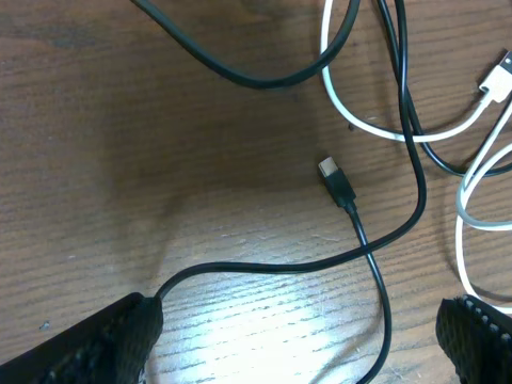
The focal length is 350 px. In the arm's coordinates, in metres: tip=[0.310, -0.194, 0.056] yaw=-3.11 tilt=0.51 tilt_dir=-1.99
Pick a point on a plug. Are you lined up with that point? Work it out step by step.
Plug: at (497, 85)
Going straight down, the gripper lands at: (266, 265)
Gap right in the picture ≈ 0.118 m
Gap up in the picture ≈ 0.089 m
Picture right, in the arm's axes = (cos(yaw), sin(yaw)) = (cos(-3.11), sin(-3.11)) = (-1.000, -0.032)
Picture up, in the arm's axes = (-sin(yaw), cos(yaw)) = (0.032, -1.000)
Move = gap right × picture right + gap up × picture up = 0.118 × (-1.000, -0.032) + 0.089 × (0.032, -1.000) = (-0.115, -0.093) m
Target = tip + move = (0.310, -0.194) + (-0.115, -0.093) = (0.195, -0.287) m
Length of the move = √((-0.115)² + (-0.093)²) = 0.148 m
Lined up (within 0.02 m)? 0.148 ≥ 0.02, so no
